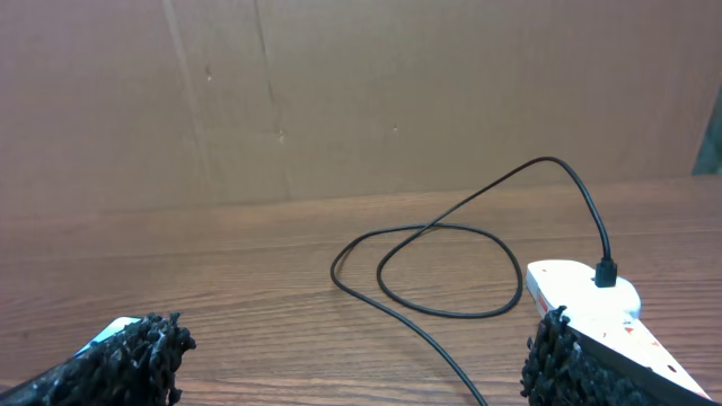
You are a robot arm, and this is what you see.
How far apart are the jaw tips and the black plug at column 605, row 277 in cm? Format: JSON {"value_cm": 27.6}
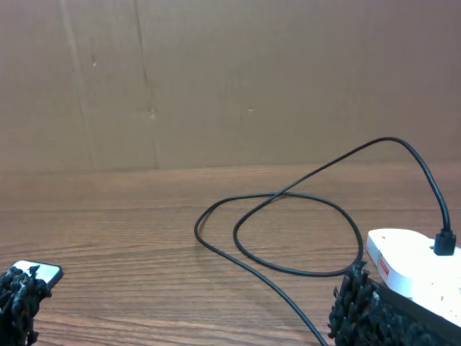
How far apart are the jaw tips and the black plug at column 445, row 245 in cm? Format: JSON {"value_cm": 29.0}
